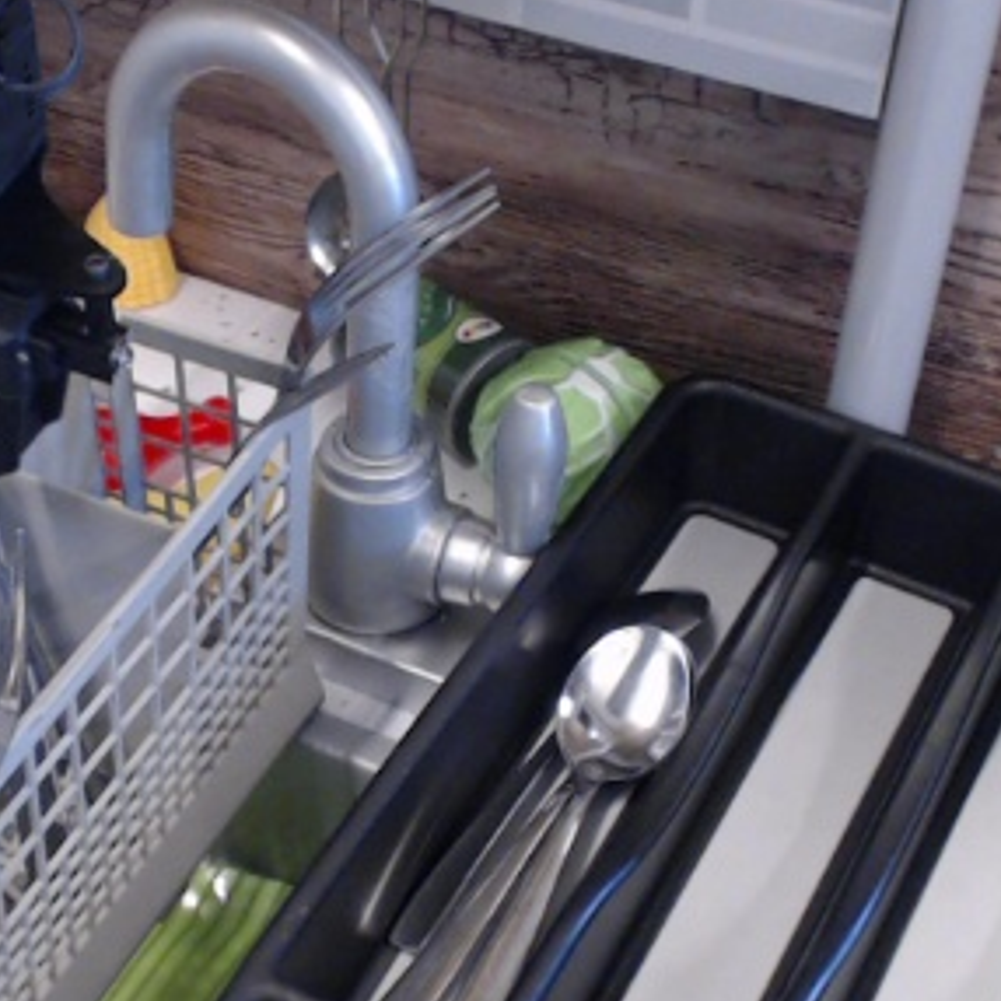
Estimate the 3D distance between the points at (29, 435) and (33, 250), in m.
0.062
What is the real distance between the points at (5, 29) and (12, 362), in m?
0.070
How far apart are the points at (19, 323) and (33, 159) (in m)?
0.041
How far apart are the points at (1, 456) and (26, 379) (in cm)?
2.6
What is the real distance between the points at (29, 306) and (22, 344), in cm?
0.9
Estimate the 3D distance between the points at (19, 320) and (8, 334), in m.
0.004
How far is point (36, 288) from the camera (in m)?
0.466
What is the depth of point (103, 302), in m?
0.459
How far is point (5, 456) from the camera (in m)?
0.495
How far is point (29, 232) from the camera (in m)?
0.461
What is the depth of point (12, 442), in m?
0.491
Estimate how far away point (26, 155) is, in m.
0.475
